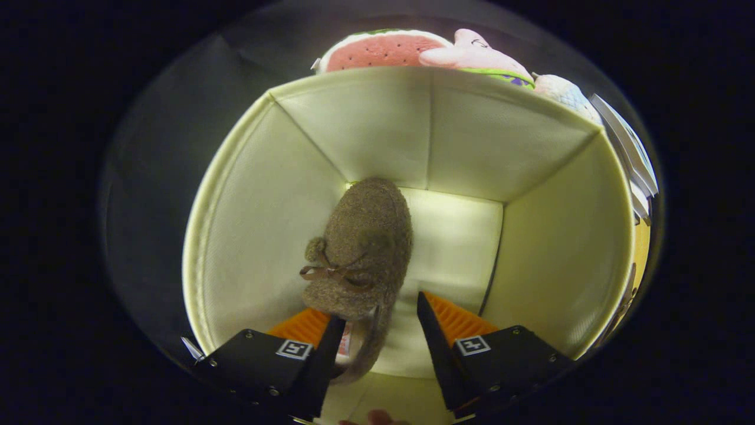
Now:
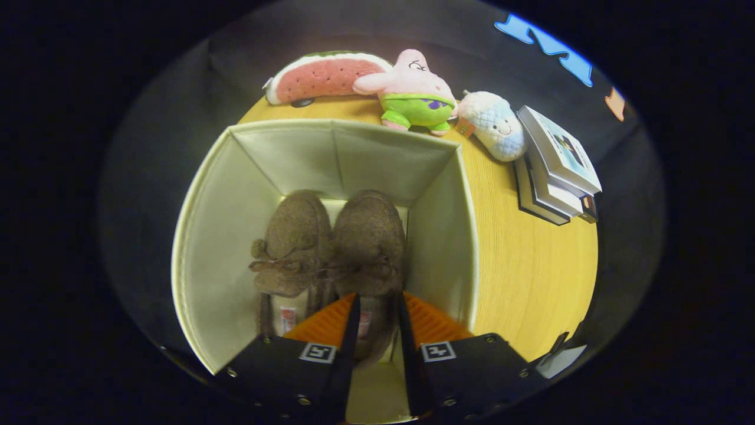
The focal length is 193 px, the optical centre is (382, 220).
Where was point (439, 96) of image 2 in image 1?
[518, 73]
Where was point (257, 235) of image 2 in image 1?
[314, 232]
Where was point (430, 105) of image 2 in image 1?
[513, 82]
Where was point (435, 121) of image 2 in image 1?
hidden
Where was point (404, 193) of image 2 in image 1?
[514, 184]
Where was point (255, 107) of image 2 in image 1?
hidden
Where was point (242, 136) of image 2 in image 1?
[289, 100]
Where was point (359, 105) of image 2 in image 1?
hidden
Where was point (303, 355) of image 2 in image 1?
on the gripper
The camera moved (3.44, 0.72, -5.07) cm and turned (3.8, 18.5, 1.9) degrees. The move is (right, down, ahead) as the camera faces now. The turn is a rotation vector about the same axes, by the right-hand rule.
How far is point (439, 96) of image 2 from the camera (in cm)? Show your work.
Same point in image 1: (518, 73)
Lens distortion: too large to triangulate
Estimated depth ≈ 25.3 cm
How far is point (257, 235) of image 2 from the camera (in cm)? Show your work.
Same point in image 1: (314, 232)
Lens distortion: too large to triangulate
Estimated depth ≈ 18.2 cm
